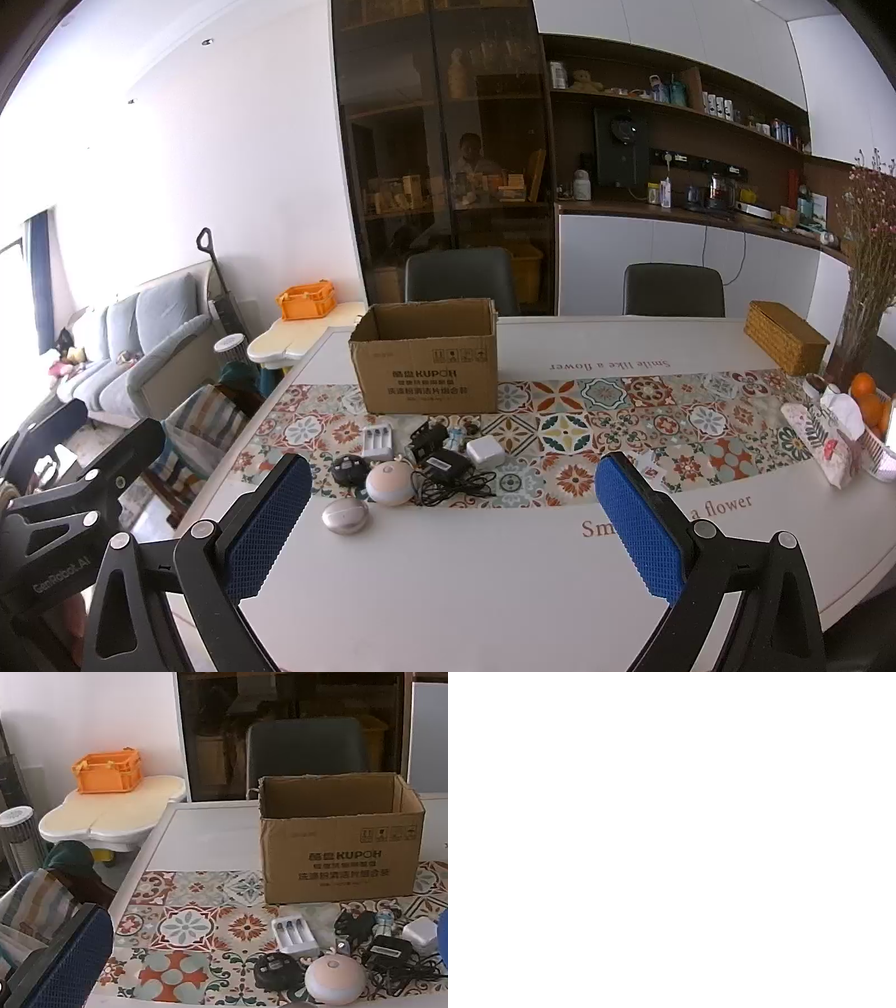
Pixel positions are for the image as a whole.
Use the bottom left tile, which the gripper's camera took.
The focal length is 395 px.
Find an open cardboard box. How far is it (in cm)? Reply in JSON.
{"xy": [341, 846], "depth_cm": 52.9}
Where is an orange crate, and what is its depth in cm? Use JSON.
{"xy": [106, 770], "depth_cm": 162.7}
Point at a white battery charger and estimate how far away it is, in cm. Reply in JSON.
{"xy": [294, 934], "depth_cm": 51.3}
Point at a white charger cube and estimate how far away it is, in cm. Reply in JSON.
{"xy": [421, 931], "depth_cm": 46.7}
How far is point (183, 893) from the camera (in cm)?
61.9
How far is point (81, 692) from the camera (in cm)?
172.3
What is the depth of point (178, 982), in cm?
44.4
